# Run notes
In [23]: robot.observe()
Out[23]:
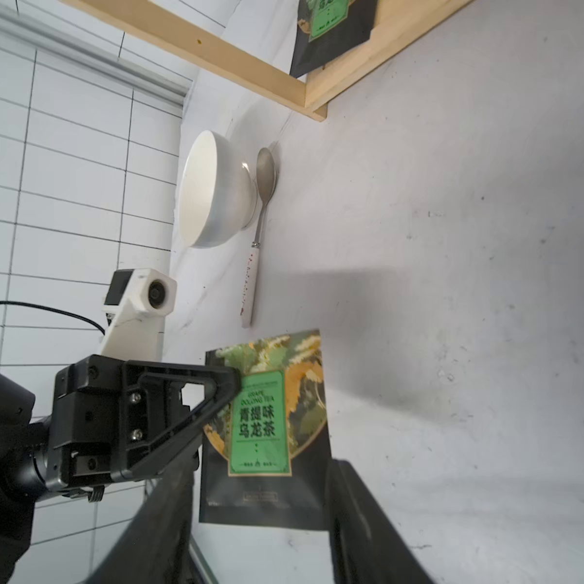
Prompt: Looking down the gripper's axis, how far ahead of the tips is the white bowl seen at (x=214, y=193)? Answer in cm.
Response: approximately 26.0 cm

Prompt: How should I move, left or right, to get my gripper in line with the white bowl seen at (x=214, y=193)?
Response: left

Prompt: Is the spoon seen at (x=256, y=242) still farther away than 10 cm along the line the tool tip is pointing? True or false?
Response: true

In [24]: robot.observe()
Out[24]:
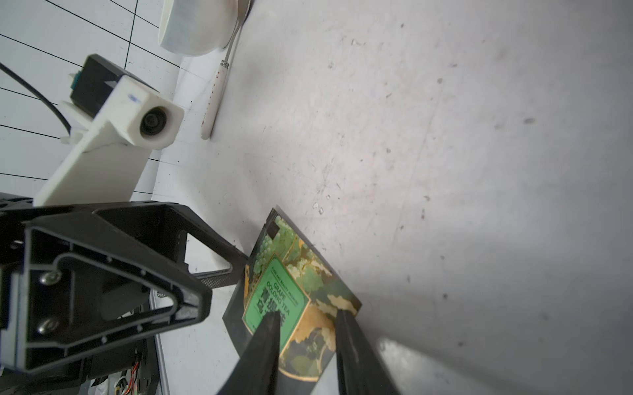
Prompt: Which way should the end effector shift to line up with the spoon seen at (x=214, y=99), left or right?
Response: left

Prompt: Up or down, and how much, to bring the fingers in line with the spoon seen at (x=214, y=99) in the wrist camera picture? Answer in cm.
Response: up: 6.9 cm

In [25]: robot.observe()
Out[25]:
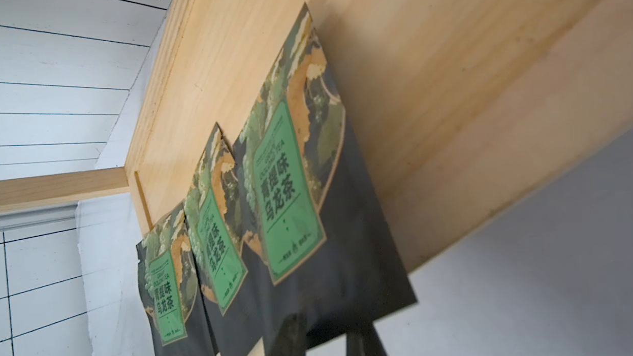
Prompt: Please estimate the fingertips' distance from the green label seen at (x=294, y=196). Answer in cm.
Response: approximately 3.7 cm

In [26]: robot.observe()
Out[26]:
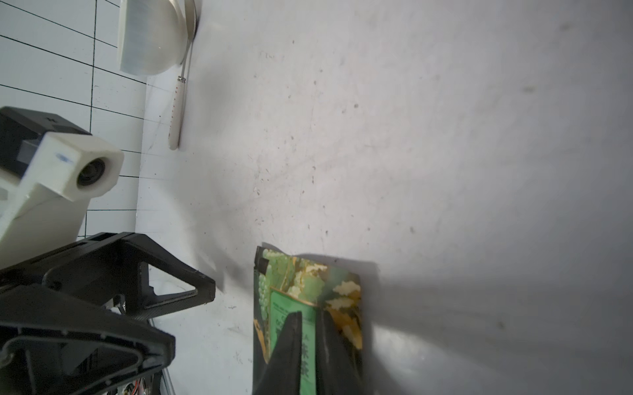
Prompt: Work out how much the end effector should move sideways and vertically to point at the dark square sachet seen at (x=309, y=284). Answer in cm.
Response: left: 0.0 cm, up: 0.6 cm

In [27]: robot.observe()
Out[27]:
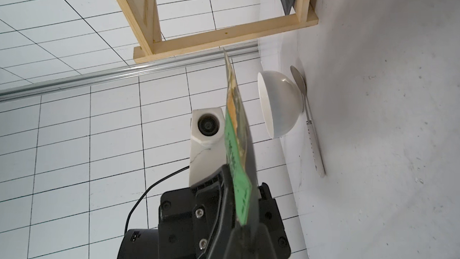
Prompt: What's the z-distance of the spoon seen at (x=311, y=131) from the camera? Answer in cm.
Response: approximately 40.4 cm

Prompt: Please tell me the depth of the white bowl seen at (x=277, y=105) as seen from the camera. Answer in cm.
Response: approximately 40.3 cm

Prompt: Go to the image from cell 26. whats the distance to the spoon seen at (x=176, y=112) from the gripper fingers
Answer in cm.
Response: approximately 29.8 cm

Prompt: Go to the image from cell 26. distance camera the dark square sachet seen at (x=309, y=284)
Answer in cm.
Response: approximately 10.7 cm

